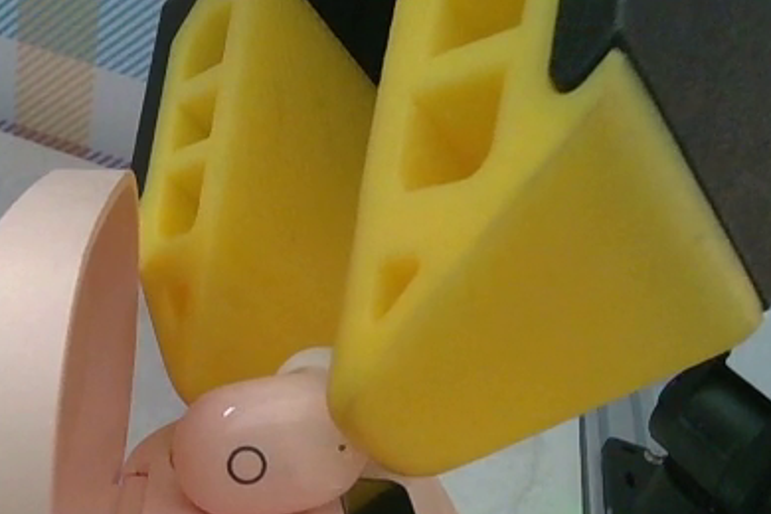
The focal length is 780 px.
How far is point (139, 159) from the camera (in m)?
0.112
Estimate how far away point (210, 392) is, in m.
0.083
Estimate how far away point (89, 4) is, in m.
0.747
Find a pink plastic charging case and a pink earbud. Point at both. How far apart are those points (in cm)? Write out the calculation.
Pink plastic charging case: at (46, 507), depth ≈ 5.5 cm
Pink earbud: at (259, 451), depth ≈ 7.7 cm
Offset in the image plane ≈ 1.4 cm
Depth offset = 7.7 - 5.5 = 2.2 cm
Straight-line distance = sqrt(offset in the image plane^2 + depth offset^2) = sqrt(1.4^2 + 2.2^2) = 2.6 cm
